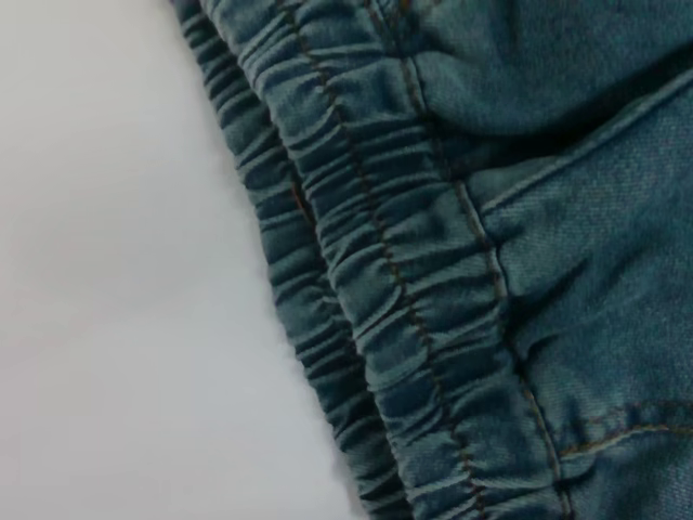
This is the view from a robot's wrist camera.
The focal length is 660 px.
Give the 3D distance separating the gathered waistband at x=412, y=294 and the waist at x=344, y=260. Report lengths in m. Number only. 0.022
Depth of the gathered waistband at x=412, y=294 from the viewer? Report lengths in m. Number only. 0.184
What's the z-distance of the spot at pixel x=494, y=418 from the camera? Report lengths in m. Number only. 0.184
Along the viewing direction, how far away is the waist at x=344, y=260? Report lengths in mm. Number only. 189
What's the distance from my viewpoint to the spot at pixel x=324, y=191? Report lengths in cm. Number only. 18.7
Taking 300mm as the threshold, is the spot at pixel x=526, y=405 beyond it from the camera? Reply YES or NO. NO
